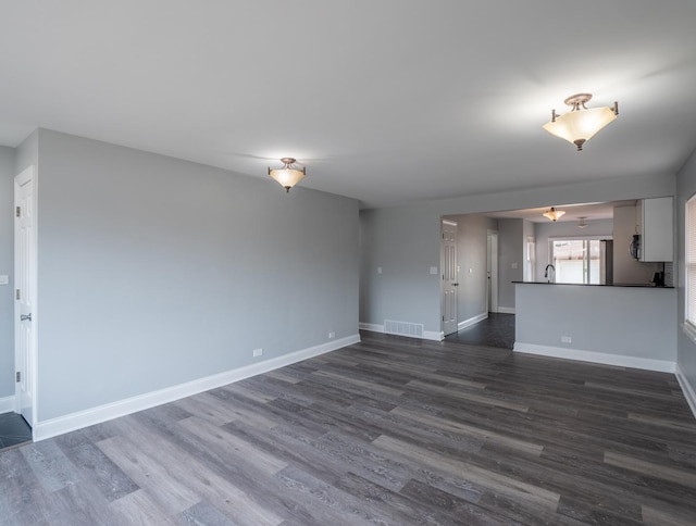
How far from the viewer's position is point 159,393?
12.4ft

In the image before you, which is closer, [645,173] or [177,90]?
[177,90]

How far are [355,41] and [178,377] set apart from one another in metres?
3.68

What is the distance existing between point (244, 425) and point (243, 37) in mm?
3010

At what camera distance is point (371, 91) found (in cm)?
239

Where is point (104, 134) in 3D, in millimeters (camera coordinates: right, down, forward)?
(-2123, -1126, 3203)

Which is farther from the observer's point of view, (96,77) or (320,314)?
(320,314)

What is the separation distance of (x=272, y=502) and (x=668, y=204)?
5.56 meters

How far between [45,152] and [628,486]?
5.03m

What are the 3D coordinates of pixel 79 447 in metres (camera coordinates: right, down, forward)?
(-2.14, 1.47, 2.93)

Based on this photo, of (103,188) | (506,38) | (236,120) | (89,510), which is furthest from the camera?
(103,188)

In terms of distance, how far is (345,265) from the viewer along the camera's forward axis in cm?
631

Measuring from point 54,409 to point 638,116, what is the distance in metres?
5.25

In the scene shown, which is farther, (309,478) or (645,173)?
(645,173)

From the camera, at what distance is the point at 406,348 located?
6.12 metres

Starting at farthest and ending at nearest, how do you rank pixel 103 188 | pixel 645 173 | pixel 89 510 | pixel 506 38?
pixel 645 173 → pixel 103 188 → pixel 89 510 → pixel 506 38

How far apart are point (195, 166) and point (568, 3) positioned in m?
3.67

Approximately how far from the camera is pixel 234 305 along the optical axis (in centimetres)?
452

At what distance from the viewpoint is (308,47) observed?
1.90 m

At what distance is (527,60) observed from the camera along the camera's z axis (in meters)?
2.01

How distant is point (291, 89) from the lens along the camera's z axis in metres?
2.37

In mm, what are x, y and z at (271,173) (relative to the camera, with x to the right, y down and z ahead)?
(-807, -945, 3861)

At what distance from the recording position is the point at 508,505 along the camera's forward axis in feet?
7.26
